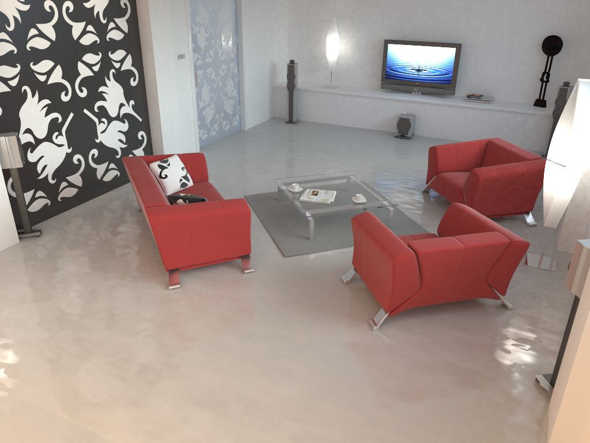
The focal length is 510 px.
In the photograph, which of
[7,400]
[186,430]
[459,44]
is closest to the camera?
[186,430]

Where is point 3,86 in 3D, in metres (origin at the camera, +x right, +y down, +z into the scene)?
(-2.91, -1.34, 5.10)

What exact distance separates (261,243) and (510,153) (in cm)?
314

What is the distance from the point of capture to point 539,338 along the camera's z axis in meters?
4.01

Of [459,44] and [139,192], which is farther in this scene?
[459,44]

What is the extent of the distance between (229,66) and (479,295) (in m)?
6.20

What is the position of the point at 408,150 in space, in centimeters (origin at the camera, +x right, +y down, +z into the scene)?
(188, -116, 843)

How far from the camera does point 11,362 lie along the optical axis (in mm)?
3700

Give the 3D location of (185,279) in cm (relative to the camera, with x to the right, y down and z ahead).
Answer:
(-102, 54, 475)

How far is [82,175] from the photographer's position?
6221 millimetres

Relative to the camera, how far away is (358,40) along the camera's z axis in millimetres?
9700

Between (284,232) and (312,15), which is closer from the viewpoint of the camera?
(284,232)

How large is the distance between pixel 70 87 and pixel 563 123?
16.9ft

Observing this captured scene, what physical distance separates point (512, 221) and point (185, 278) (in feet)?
12.4

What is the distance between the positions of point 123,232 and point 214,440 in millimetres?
3120

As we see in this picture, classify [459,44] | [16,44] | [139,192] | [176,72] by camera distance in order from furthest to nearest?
[459,44]
[176,72]
[16,44]
[139,192]

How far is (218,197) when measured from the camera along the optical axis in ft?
18.1

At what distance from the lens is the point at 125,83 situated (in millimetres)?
6575

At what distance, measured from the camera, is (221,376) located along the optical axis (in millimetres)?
3586

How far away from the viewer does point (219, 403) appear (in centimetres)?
336

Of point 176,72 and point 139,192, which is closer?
point 139,192

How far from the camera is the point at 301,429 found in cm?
317

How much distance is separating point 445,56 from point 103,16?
568cm
